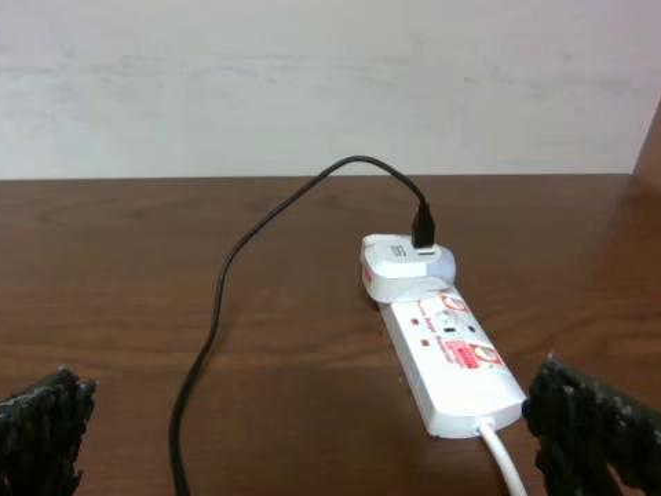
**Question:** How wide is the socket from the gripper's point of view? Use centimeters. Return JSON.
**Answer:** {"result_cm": 6.2}

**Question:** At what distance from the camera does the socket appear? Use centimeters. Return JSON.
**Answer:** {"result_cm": 28.8}

